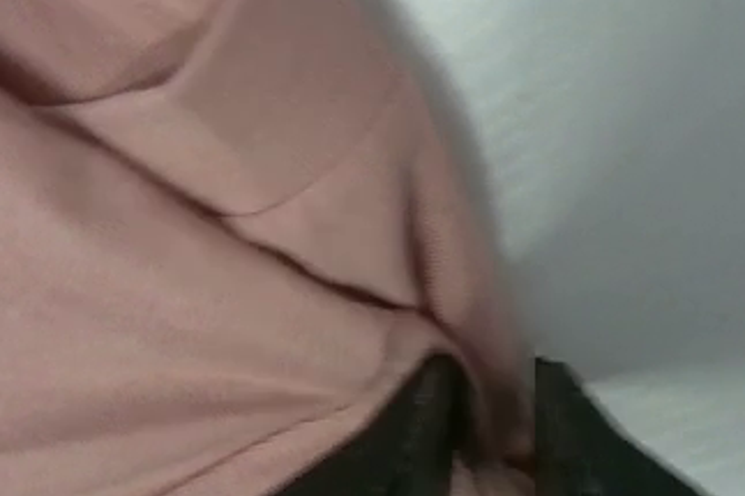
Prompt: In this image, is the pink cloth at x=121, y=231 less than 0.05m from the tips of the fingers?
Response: nope

